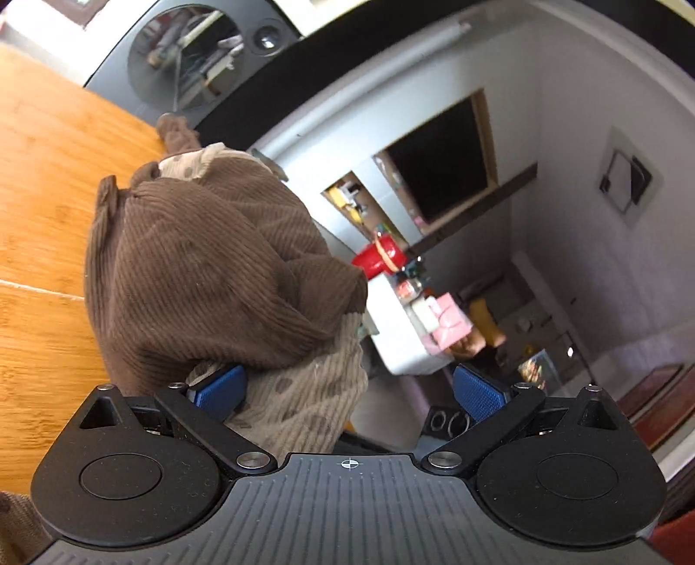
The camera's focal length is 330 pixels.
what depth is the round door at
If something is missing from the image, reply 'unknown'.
1.03 meters

